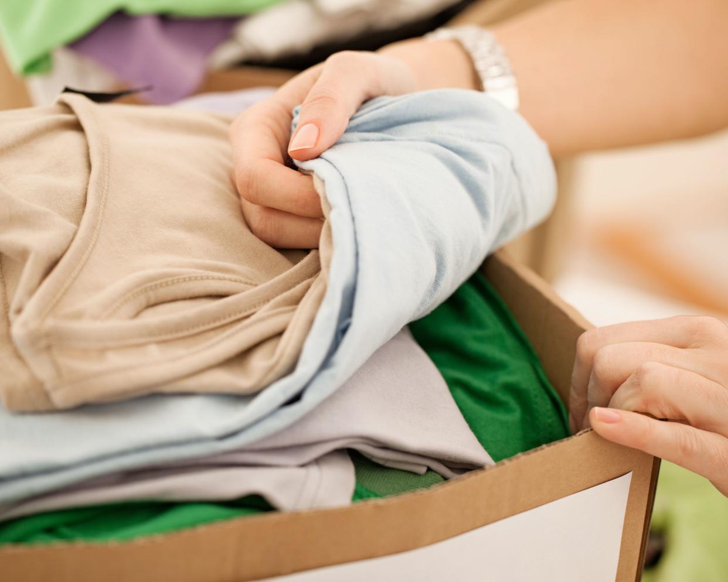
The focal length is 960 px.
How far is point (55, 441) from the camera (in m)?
0.340
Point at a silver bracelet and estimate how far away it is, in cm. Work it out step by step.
Pixel: (485, 61)
Opposite edges: (456, 26), (517, 109)
Apparent span = sqrt((517 - 456)**2 + (109 - 26)**2) = 103 px
Physical span ~ 6.0 cm
Depth = focal length * physical span / apparent span = 960 * 6.0 / 103 = 55.9 cm
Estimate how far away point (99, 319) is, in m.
0.350
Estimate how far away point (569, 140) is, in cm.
59.0
